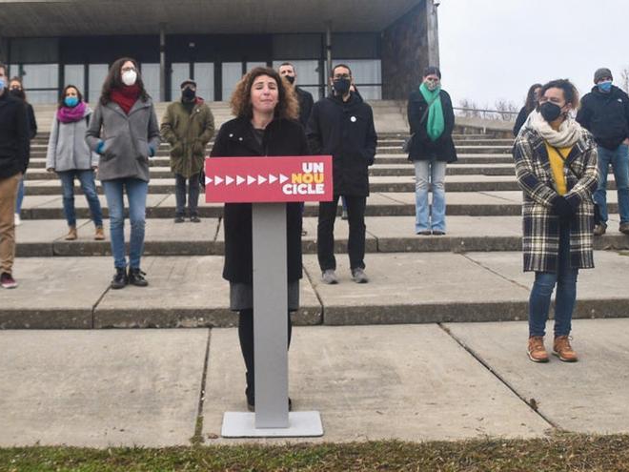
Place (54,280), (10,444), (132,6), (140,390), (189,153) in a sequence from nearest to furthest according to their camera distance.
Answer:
1. (10,444)
2. (140,390)
3. (54,280)
4. (189,153)
5. (132,6)

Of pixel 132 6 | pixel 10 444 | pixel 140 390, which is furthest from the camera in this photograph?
pixel 132 6

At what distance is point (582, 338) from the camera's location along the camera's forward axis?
504 centimetres

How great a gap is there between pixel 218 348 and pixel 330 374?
0.93m

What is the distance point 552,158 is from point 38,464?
3.47 metres

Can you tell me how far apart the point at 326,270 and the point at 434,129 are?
2444mm

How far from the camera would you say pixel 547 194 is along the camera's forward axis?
14.4 feet

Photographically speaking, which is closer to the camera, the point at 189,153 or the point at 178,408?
the point at 178,408

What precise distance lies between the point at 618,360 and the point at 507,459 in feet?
5.86

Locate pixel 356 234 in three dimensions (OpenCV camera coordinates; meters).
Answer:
(0.39, -0.02, 6.33)

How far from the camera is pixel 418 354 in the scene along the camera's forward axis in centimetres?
468

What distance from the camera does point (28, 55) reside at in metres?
28.2

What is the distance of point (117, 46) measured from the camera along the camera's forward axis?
2808 centimetres

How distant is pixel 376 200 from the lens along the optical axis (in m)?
10.5

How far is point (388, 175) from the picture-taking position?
45.6ft

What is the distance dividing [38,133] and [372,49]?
14.2 metres

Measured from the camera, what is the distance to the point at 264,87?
11.9ft

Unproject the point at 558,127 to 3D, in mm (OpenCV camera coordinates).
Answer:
(1591, -707, 4511)

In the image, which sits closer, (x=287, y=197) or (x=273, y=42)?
(x=287, y=197)

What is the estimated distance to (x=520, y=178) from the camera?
452 cm

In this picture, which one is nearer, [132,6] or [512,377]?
[512,377]

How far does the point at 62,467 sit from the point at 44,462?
11 centimetres

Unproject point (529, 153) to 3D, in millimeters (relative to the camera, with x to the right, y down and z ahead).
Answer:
(1401, -534, 4516)
